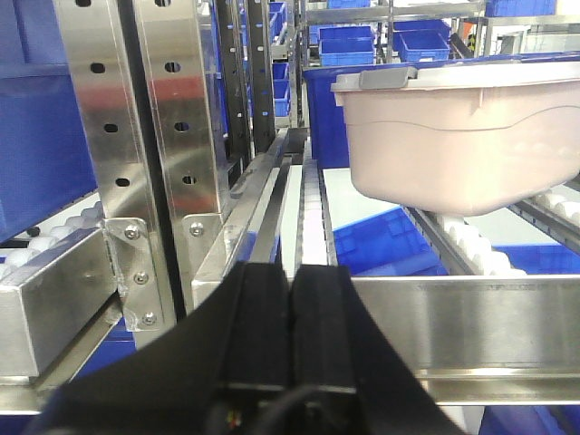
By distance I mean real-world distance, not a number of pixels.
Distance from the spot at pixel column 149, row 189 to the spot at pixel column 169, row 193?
1.9 centimetres
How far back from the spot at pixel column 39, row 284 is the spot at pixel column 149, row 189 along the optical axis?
8.5 centimetres
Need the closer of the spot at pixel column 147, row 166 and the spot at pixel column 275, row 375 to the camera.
the spot at pixel column 275, row 375
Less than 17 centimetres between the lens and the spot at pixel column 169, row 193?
no
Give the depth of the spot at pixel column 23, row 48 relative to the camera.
48.9 centimetres
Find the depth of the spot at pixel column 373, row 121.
48.6 centimetres
